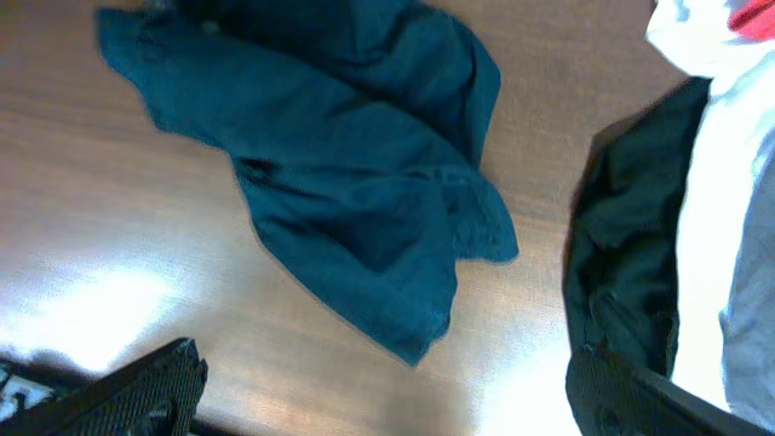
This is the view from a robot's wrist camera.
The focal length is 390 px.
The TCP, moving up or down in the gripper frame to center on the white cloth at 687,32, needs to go 77 mm up.
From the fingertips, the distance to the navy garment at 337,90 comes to 288 mm.
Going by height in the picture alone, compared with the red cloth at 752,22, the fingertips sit lower.
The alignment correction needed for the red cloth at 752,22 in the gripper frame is 316 mm right and 84 mm up.
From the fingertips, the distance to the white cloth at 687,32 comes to 433 mm.
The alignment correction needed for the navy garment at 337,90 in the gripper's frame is 43 mm left and 30 mm up.
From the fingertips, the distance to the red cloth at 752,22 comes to 449 mm.
